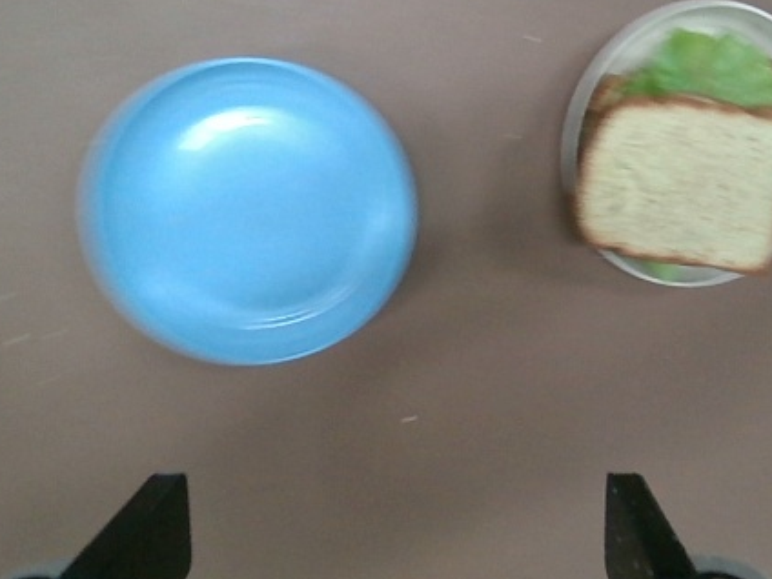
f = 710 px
For the fingers to line up with the bread slice at (687, 177), the hand should shift 16.6 cm to the right.
For the fingers to line up with the blue plate at (246, 190), the hand should shift 12.0 cm to the left.
The along-axis distance from the fingertips to the blue plate at (246, 190) works out to 30.2 cm.
Counting only the direction the gripper points, the bread slice at (687, 177) is ahead of the jaw tips by 29.6 cm.
In the tool frame, the bread slice at (687, 177)'s up/down displacement from the approach line is 6.5 cm up.
